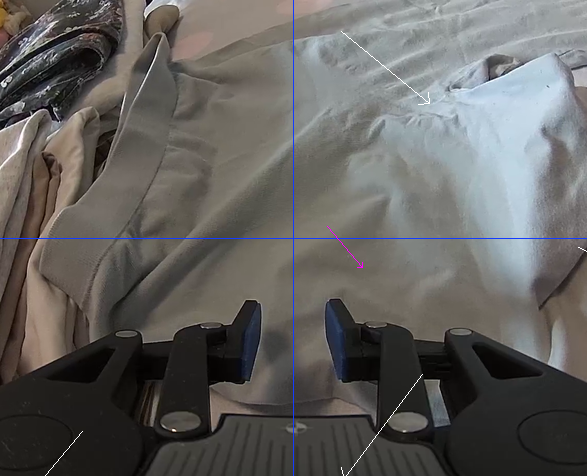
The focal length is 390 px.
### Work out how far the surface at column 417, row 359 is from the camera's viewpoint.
Around 3.4 inches

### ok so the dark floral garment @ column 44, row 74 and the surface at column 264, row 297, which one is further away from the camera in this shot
The dark floral garment @ column 44, row 74

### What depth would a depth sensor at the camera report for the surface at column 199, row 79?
Around 13.2 inches

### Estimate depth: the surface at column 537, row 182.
Around 6.0 inches

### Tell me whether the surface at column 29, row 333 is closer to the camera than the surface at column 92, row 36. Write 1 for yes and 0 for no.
1

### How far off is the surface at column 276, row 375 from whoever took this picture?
Around 7.2 inches

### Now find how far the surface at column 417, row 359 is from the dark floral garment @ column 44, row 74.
Around 15.1 inches

